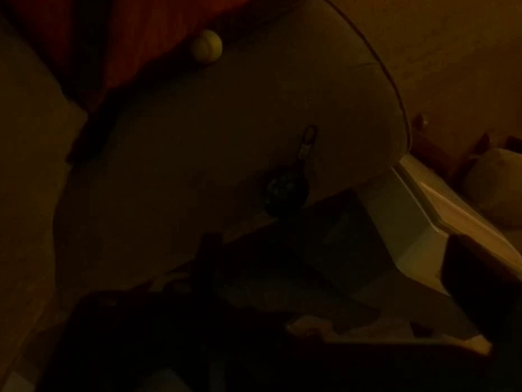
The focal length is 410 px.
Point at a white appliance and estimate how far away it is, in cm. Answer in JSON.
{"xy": [407, 225], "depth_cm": 79.9}
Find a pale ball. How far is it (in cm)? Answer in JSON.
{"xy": [206, 46], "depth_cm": 76.4}
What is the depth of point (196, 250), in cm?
76.3
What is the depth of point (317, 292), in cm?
101.2
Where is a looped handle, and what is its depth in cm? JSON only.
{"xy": [308, 138], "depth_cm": 70.1}
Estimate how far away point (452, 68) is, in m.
1.490
